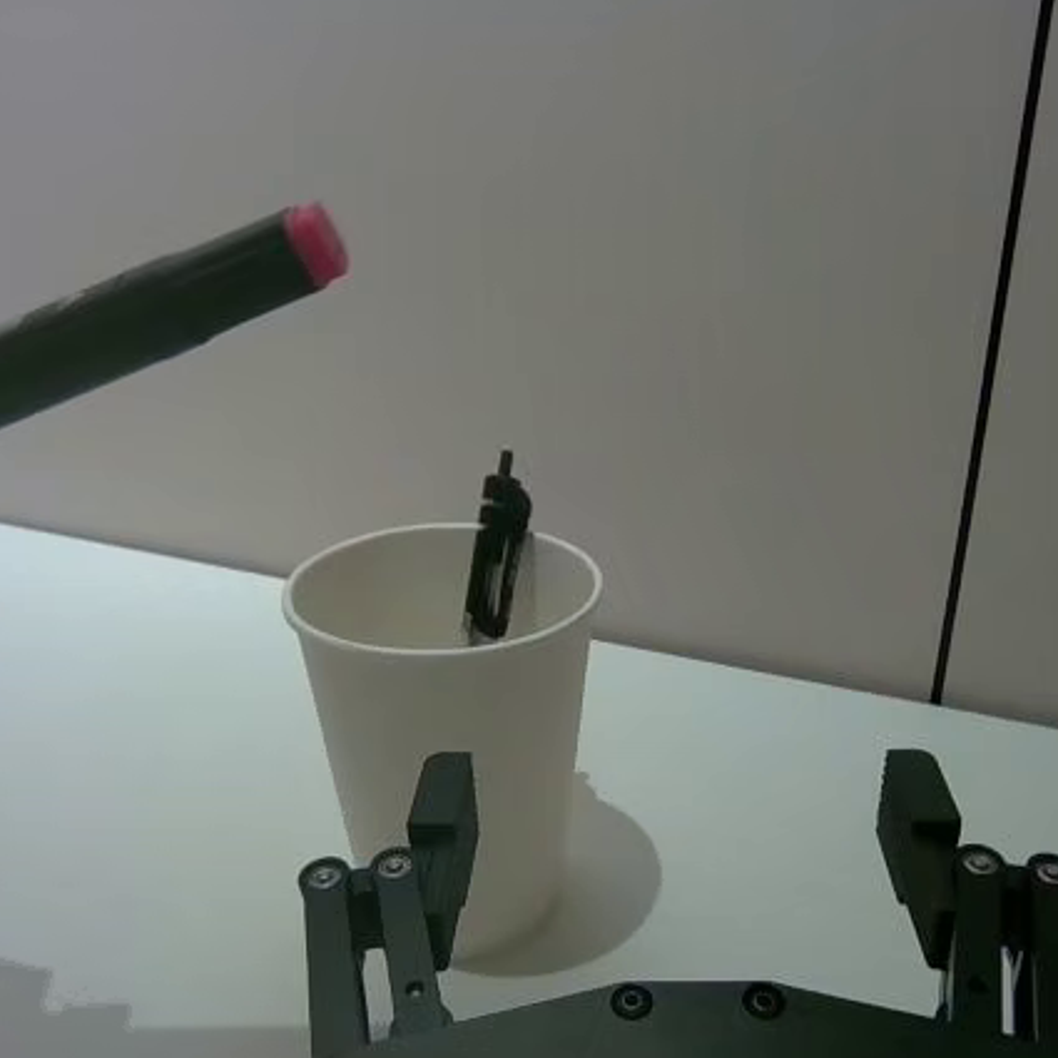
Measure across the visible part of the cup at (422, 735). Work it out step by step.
Actual size ≈ 7.1 cm
Endpoints: (320, 721), (574, 756)
Apparent size = √((574 − 320)² + (756 − 721)²) = 256 px
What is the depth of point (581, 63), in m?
0.388
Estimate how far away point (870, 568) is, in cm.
42.9
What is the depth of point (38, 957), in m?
0.292
